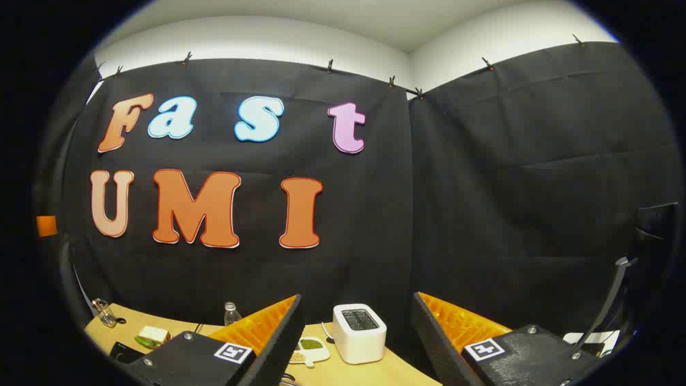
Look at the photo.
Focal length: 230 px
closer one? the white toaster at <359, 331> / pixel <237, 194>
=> The white toaster at <359, 331>
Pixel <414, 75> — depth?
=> About 62.5 inches
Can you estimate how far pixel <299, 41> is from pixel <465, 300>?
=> About 74.9 inches
